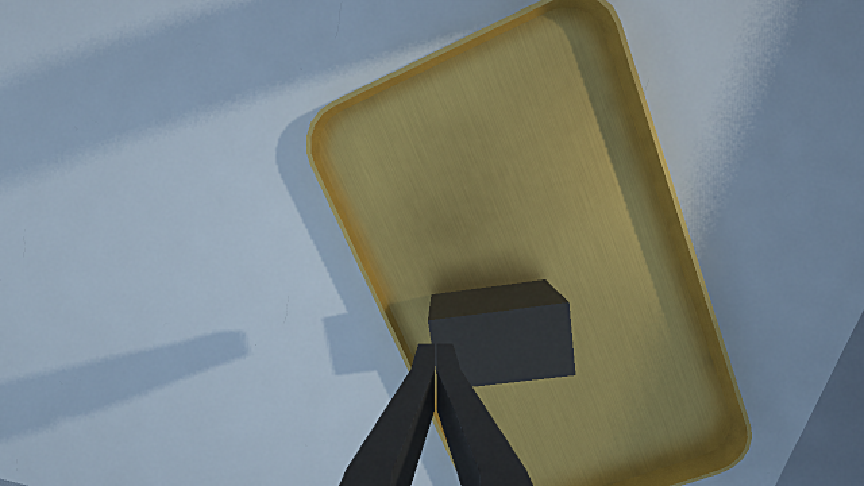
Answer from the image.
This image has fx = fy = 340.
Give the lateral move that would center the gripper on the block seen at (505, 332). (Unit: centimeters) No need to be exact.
Right 4 centimeters.
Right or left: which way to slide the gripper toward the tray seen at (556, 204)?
Right.
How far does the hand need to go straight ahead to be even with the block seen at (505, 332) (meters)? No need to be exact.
0.04 meters.
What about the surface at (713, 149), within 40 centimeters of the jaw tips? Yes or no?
Yes.
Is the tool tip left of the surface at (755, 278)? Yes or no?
Yes.
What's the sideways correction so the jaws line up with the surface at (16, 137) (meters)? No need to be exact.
Left 0.27 meters.
